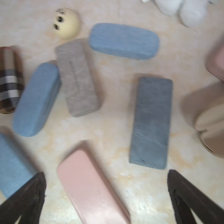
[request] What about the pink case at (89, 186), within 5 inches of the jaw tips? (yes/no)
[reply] No.
